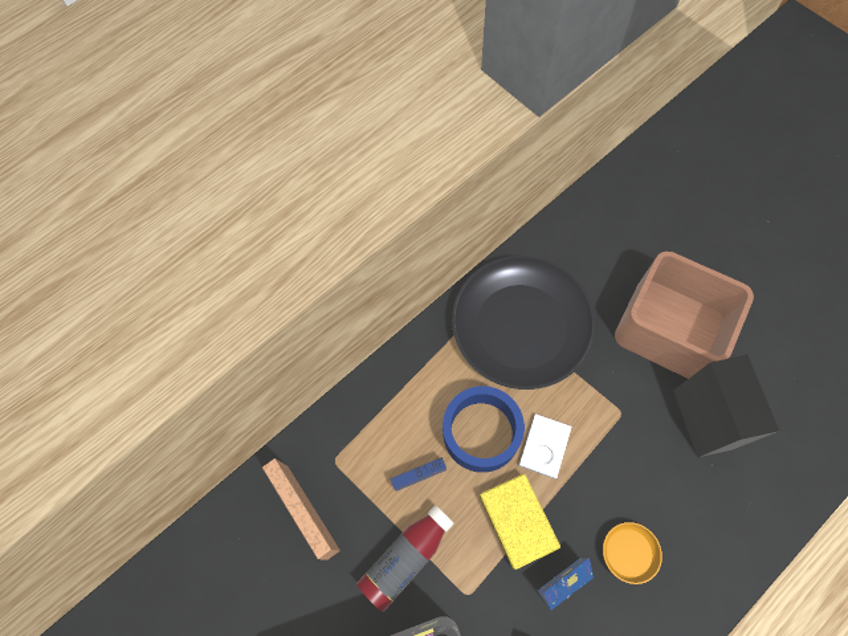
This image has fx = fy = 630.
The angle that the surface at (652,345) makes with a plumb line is 0°.
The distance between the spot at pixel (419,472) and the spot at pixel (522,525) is 0.132m.
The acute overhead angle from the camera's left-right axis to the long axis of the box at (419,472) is 22°.
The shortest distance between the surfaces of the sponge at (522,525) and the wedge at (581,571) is 0.023m.
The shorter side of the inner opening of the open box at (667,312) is 0.096m.
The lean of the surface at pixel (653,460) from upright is 90°.
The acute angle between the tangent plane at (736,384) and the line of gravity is 90°.
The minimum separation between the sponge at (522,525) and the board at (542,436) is 0.011m.
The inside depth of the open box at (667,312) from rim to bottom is 0.074m.
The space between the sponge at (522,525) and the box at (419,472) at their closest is 0.050m.
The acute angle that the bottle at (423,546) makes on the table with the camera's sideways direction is 47°.
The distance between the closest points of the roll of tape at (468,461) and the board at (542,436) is 0.007m.
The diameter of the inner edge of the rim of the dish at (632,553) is 0.062m.
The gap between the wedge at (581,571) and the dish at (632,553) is 0.018m.
